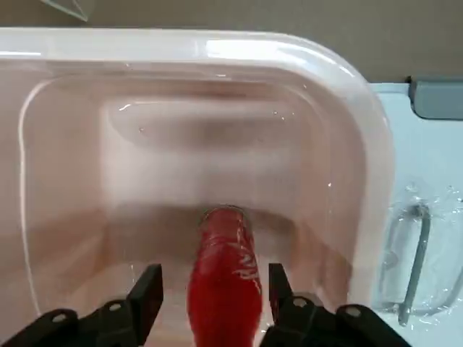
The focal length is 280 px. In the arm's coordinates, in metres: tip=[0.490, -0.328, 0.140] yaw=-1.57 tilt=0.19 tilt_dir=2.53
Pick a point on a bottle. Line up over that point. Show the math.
Bottle: at (223, 281)
Where the gripper would land: (217, 272)
Offset right in the picture ≈ 0.008 m
Offset up in the picture ≈ 0.017 m (measured in the arm's xy plane; from this camera angle, the point appears below the landing spot)
Picture right, in the arm's axes = (cos(yaw), sin(yaw)) = (cos(-1.57), sin(-1.57)) = (0.001, -1.000)
Picture up, in the arm's axes = (-sin(yaw), cos(yaw)) = (1.000, 0.001)
Move = offset right · picture right + offset up · picture up = 0.008 · (0.001, -1.000) + 0.017 · (1.000, 0.001) = (0.017, -0.008) m
Goal = tip + move = (0.490, -0.328) + (0.017, -0.008) = (0.507, -0.336) m
Length of the move = √(0.017² + (-0.008)²) = 0.019 m
Lined up before the move (within 0.02 m)? 0.019 < 0.02, so yes
